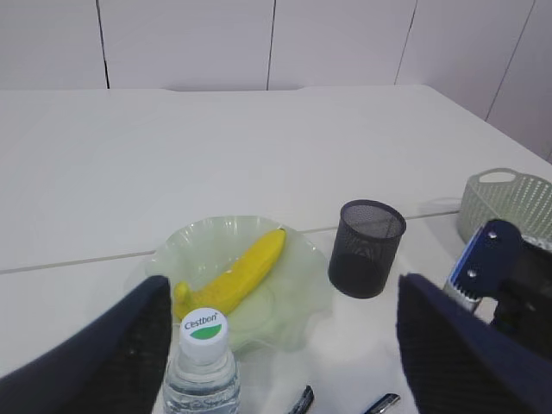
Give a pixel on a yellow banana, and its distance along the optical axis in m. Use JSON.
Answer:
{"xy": [243, 266], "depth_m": 0.527}

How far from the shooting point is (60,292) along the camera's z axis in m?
0.519

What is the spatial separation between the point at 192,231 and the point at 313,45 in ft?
2.441

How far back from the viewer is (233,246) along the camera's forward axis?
0.581 meters

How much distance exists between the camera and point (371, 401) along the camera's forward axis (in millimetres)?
443

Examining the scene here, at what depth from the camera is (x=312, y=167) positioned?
826mm

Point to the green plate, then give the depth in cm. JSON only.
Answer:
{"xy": [293, 297], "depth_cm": 53.9}

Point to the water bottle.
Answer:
(200, 366)

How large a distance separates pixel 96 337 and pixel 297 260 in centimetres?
48.2

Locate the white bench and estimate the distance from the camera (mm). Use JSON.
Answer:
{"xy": [216, 155], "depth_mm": 830}

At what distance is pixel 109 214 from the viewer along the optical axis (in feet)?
2.128

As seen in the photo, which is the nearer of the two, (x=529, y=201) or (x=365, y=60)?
(x=529, y=201)

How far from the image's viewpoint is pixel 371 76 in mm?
1228

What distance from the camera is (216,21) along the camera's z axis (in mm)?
1015

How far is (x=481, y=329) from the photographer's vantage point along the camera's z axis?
0.087 meters

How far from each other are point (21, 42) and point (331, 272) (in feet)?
2.751

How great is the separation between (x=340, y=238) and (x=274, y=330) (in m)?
0.139

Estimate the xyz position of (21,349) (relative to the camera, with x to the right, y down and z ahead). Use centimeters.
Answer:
(-27.0, 16.6, 45.2)

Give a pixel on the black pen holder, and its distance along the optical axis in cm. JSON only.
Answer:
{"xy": [366, 248], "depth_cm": 51.3}

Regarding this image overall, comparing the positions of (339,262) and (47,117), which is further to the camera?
(47,117)

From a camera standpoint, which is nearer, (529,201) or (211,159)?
(529,201)

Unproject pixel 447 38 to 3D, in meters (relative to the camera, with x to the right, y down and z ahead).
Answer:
(0.488, -0.442, 1.225)
